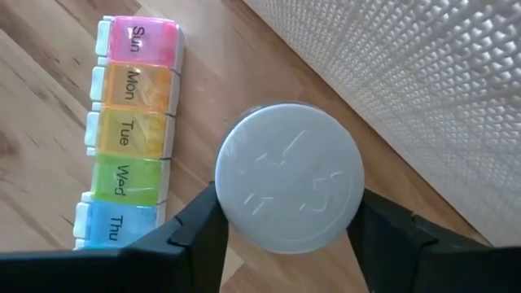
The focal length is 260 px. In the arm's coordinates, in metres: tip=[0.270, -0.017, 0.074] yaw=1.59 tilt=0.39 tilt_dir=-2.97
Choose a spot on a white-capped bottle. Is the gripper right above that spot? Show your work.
White-capped bottle: pixel (290, 198)
Spot straight below the gripper: (290, 191)
Offset right in the picture ≈ -0.001 m
Offset up in the picture ≈ 0.002 m
Picture right, in the arm's axes = (cos(yaw), sin(yaw)) = (cos(1.59), sin(1.59)) = (-0.019, 1.000)
Picture up, in the arm's axes = (-sin(yaw), cos(yaw)) = (-1.000, -0.019)
Move = offset right × picture right + offset up × picture up = -0.001 × (-0.019, 1.000) + 0.002 × (-1.000, -0.019) = (-0.002, -0.001) m
Goal = tip + move = (0.270, -0.017) + (-0.002, -0.001) = (0.268, -0.018) m
Length of the move = √((-0.002)² + (-0.001)²) = 0.002 m
Lined up (within 0.02 m)? 0.002 < 0.02, so yes
